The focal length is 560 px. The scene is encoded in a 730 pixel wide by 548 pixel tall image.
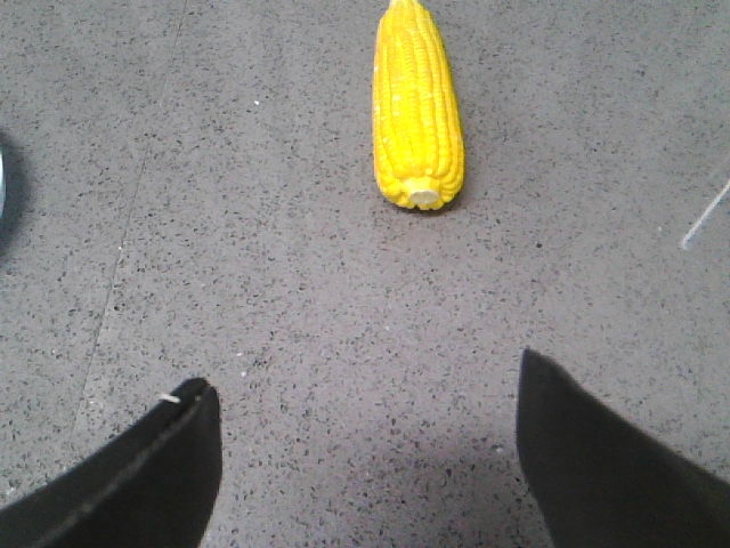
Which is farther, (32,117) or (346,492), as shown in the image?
(32,117)

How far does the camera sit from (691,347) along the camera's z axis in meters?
0.29

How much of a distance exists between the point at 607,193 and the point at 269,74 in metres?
0.24

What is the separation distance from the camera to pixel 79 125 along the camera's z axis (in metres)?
0.37

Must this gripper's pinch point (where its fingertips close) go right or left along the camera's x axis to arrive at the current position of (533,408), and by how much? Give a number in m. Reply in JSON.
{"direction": "right", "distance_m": 0.030}

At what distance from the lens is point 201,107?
1.237ft

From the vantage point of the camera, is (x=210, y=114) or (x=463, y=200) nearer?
(x=463, y=200)

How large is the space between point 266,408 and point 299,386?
0.02m

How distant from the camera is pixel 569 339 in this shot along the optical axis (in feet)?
0.97

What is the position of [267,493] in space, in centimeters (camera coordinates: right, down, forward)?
(-4.2, 10.4, 25.3)

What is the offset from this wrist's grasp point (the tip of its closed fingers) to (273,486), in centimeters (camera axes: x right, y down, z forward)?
(-4.3, 7.0, 13.8)

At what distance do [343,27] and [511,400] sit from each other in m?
0.30

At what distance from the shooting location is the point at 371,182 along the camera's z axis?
0.35 meters

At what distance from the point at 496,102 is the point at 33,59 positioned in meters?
0.32

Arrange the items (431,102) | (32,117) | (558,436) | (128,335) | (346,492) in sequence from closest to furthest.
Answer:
(558,436), (346,492), (128,335), (431,102), (32,117)

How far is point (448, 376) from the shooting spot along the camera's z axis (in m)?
0.28

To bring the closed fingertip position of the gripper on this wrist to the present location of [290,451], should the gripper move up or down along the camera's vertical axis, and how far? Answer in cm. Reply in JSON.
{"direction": "down", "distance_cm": 5.7}

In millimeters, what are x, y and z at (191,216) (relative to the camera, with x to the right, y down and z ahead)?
(-100, -26, 330)

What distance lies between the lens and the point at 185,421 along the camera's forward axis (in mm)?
96

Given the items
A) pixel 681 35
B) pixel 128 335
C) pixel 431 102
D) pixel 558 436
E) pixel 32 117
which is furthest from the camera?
pixel 681 35

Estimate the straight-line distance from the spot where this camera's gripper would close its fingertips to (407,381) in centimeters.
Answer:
16.8

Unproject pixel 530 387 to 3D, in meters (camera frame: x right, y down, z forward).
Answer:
(0.033, 0.025, 0.109)

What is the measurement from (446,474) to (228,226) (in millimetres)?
179

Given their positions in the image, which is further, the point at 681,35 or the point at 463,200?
the point at 681,35

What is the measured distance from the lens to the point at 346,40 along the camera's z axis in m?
0.42

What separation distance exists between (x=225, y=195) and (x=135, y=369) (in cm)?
11.4

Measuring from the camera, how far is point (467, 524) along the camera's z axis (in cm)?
24.8
